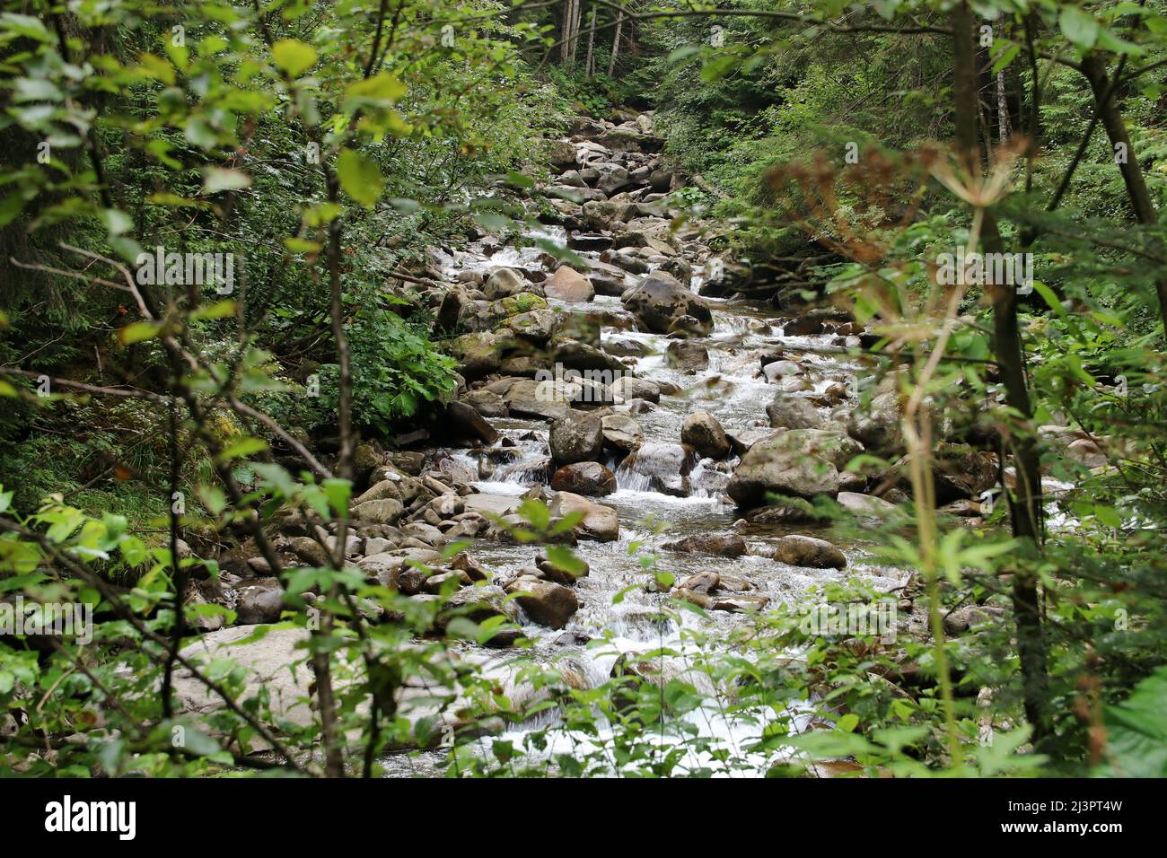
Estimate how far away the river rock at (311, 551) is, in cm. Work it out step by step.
Opposite edges: (288, 541), (329, 561)
Actual size: about 41.4 cm
Size in the image = sqrt((329 - 288)^2 + (561 - 541)^2) = 46 px
Focal length: about 750 px
Depth = focal length * actual size / size in the image = 750 * 41.4 / 46 = 675.0 cm
